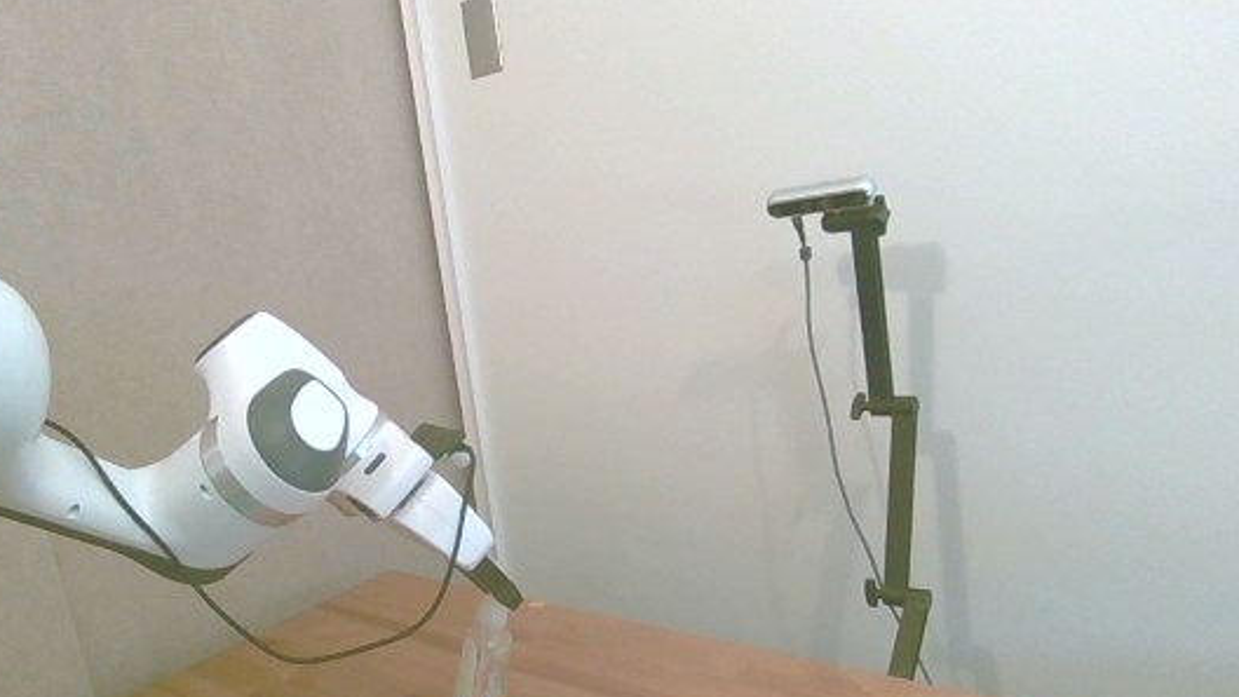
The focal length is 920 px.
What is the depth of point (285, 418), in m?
0.643
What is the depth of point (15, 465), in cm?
53.7
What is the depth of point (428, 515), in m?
0.722
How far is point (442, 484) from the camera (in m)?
0.726
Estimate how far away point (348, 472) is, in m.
0.746
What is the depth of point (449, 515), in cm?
72.6
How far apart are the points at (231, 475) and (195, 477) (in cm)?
3.2
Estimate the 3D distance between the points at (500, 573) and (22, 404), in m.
0.444
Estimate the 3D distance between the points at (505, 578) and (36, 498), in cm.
40.0
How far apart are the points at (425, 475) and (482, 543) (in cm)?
7.1
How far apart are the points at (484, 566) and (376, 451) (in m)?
0.157
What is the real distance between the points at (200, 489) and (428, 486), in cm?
17.0
